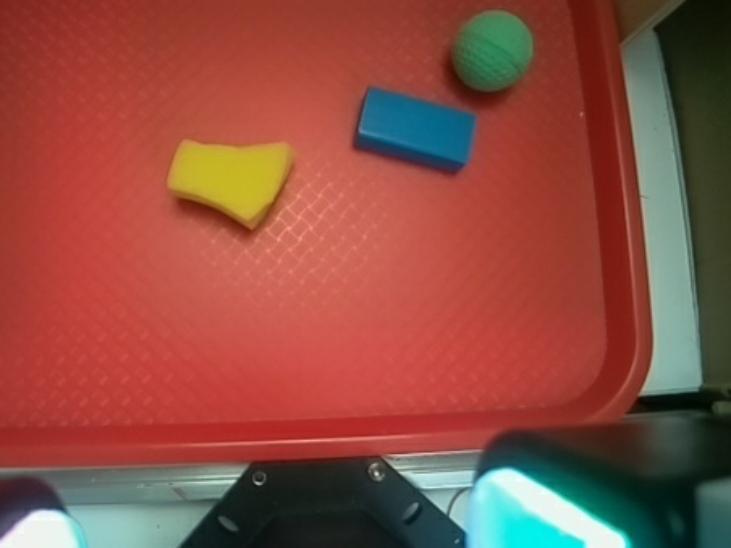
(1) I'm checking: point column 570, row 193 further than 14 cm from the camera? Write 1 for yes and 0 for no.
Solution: 1
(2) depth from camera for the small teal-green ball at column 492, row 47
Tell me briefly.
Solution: About 29.3 cm from the camera.
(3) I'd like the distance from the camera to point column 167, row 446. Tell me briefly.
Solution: About 25.2 cm.
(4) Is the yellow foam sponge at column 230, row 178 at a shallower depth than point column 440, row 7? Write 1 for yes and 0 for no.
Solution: 1
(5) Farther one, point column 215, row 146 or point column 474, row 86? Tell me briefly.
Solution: Point column 474, row 86.
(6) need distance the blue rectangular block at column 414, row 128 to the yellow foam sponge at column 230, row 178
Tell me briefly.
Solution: About 10.2 cm apart.
